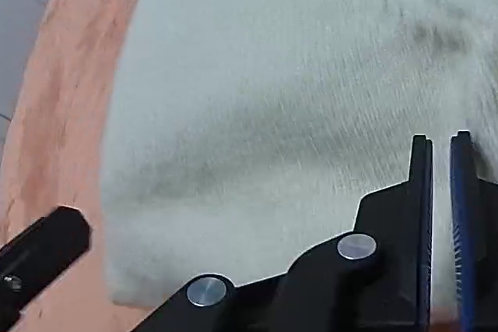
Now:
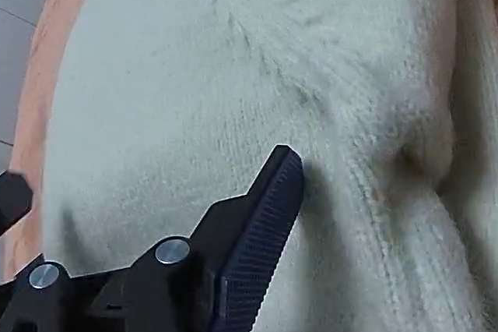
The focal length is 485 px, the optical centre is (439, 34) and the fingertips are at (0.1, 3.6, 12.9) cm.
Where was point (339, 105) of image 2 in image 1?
[479, 29]
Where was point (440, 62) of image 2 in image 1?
out of view
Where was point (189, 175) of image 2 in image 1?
[312, 107]
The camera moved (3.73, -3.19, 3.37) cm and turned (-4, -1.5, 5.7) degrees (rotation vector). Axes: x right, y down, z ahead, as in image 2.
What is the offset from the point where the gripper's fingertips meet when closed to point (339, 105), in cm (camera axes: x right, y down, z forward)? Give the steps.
Match in image 1: (479, 29)
Lens distortion: small
With the camera's turn undone = (479, 29) rotated by (4, 1.5, -5.7) degrees = (490, -10)
Parallax in x = 490 - 339 = 151 px
Pixels from centre = 490 - 439 = 51 px
Depth = (focal length * move right - pixels from centre * move ahead) / parallax = (485 * 3.73 - 51 * 3.37) / 151 = (1809.05 - 171.87) / 151 = 1637.18 / 151 = 10.8 cm
Right of the camera = (x - centre x) * depth / focal length = (339 - 439) * 10.8 / 485 = -2.2 cm
Down from the camera = (y - centre y) * depth / focal length = (105 - 34) * 10.8 / 485 = 1.6 cm
Offset = (right, down, depth) - fingertips = (-2.2, 1.6, 10.8) - (0.1, 3.6, 12.9) = (-2.3, -2.0, -2.1) cm
Between the fingers? no
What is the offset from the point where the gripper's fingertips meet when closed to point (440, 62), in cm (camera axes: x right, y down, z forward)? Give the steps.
Match in image 1: out of view, so can't triangulate
Depth ≈ 11.5 cm
Right of the camera = (x - centre x) * depth / focal length = (440 - 439) * 11.5 / 485 = 0.0 cm
Down from the camera = (y - centre y) * depth / focal length = (62 - 34) * 11.5 / 485 = 0.7 cm
Offset = (right, down, depth) - fingertips = (0.0, 0.7, 11.5) - (0.1, 3.6, 12.9) = (-0.1, -2.9, -1.4) cm
Between the fingers? no
